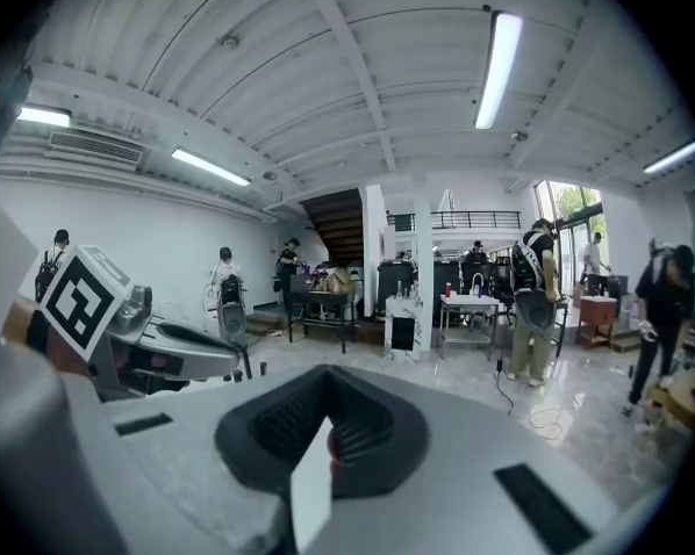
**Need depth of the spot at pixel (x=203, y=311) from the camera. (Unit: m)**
2.67 m

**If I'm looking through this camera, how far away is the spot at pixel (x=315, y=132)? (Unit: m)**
1.79 m

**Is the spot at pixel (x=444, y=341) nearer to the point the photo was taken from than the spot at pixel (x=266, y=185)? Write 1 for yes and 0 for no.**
1

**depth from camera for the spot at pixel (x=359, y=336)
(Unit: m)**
2.79 m

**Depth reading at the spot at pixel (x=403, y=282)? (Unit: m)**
2.72 m

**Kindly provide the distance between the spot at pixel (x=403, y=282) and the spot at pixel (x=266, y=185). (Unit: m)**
2.98 m

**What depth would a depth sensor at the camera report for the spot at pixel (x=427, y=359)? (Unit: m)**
2.13 m

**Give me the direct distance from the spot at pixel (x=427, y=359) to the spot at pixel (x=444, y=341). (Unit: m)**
0.32 m

